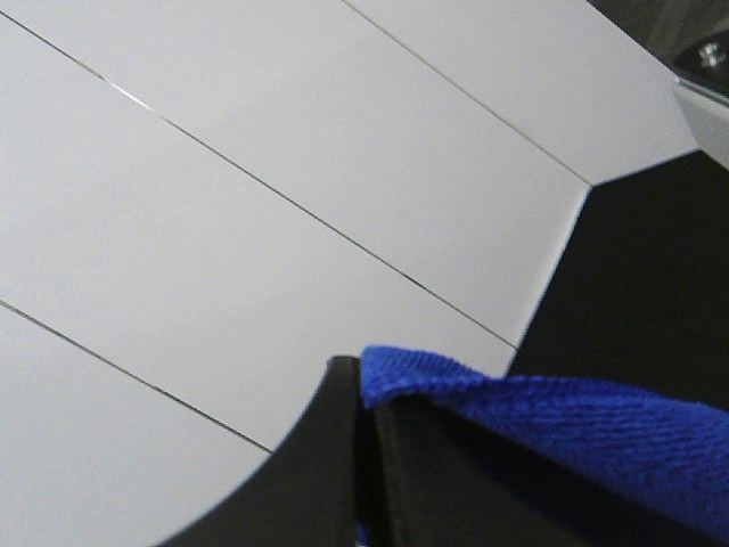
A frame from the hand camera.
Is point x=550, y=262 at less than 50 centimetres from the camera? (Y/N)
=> N
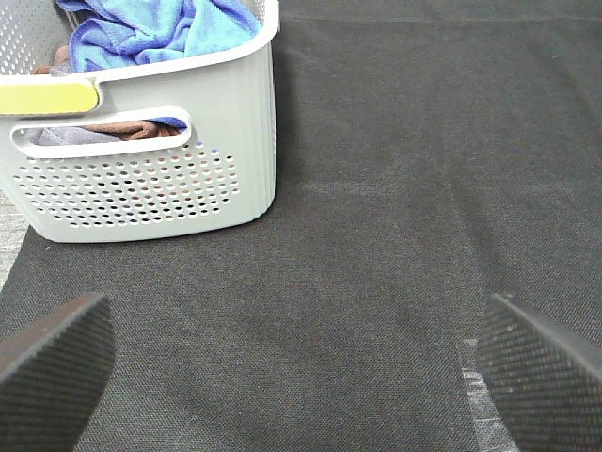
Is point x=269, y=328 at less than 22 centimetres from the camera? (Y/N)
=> N
